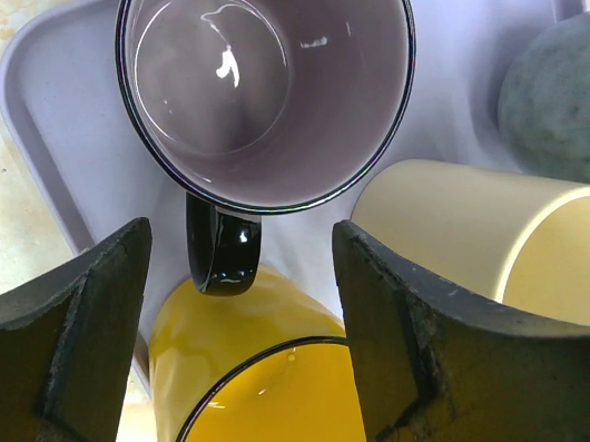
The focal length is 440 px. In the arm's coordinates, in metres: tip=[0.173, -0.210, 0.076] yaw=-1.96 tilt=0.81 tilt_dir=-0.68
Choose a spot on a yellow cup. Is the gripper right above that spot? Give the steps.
Yellow cup: pixel (296, 394)
Spot straight below the gripper: (242, 231)
Error right in the picture ≈ 0.039 m
Error up in the picture ≈ -0.093 m
Picture right, in the arm's axes = (cos(yaw), sin(yaw)) = (cos(-1.96), sin(-1.96)) = (-0.379, -0.925)
Picture up, in the arm's axes = (-sin(yaw), cos(yaw)) = (0.925, -0.379)
Move = error right * picture right + error up * picture up = 0.039 * (-0.379, -0.925) + (-0.093) * (0.925, -0.379) = (-0.101, -0.001) m
New position = tip + move = (0.173, -0.210) + (-0.101, -0.001) = (0.072, -0.211) m
Length of the move = sqrt((-0.101)^2 + (-0.001)^2) = 0.101 m
Lined up (within 0.02 m)? 0.101 >= 0.02, so no
